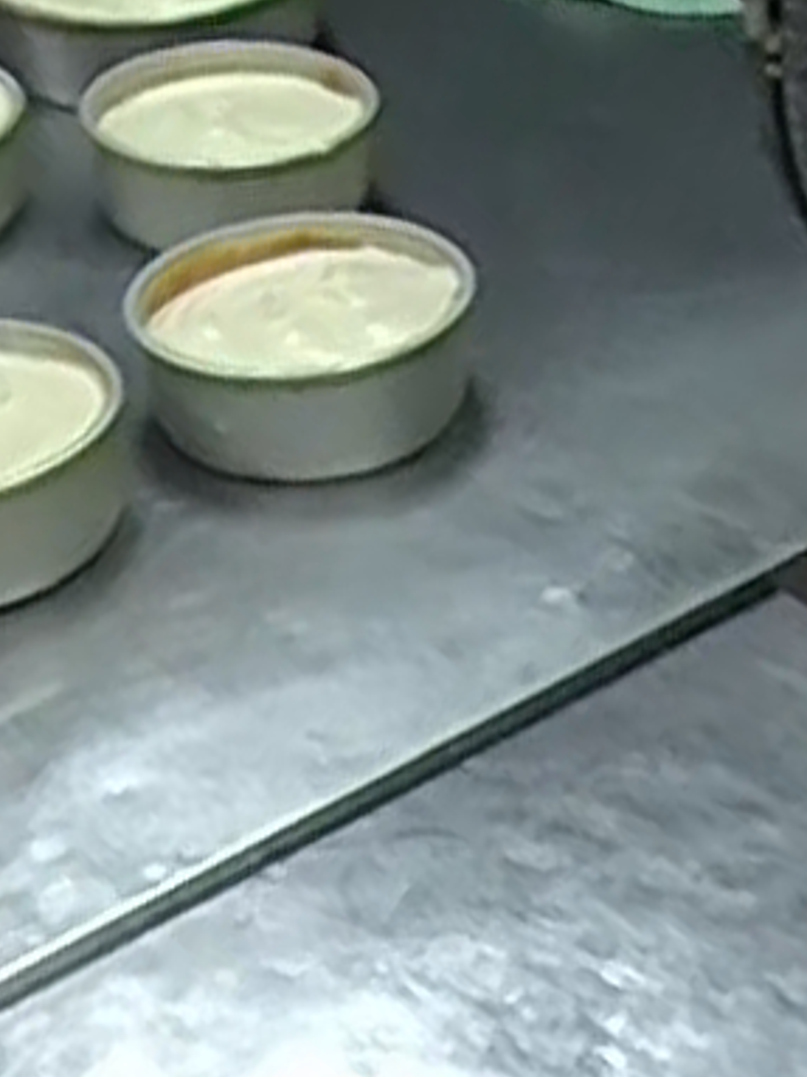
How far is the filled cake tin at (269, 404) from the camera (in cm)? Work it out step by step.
Endpoints: (123, 316), (472, 316)
True size ≈ 19.1 cm
Size in pixels = 472 - 123 = 349 px
Focal length ≈ 2030 px
Depth = focal length · true size / size in pixels = 2030 · 19.1 / 349 = 111.1 cm
